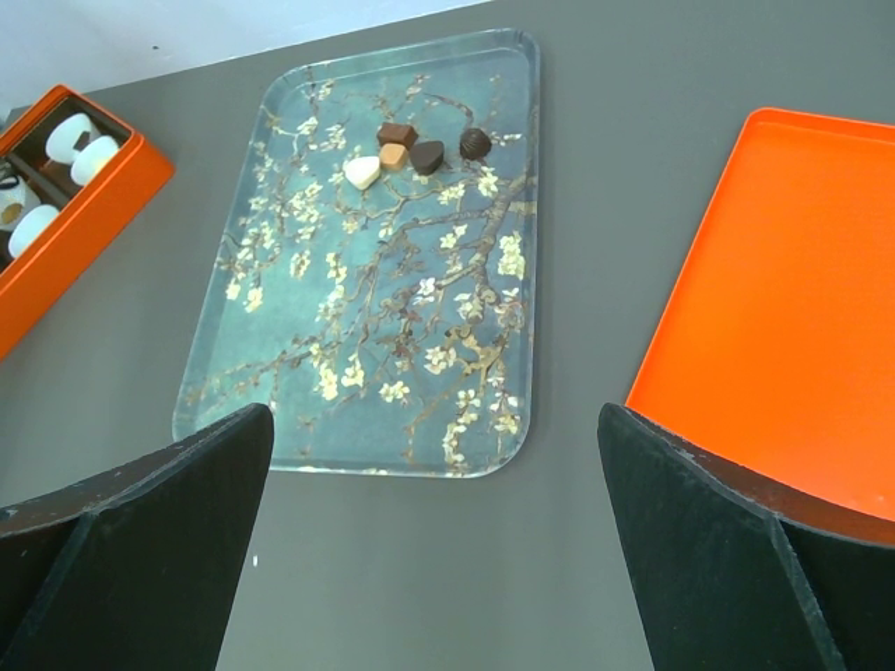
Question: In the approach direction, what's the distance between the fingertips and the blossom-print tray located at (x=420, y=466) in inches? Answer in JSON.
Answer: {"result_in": 4}

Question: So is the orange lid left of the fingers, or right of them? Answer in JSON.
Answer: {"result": "right"}

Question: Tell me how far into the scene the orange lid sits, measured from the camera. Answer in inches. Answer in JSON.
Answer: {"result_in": 15}

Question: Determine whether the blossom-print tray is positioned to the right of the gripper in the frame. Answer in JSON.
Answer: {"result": false}

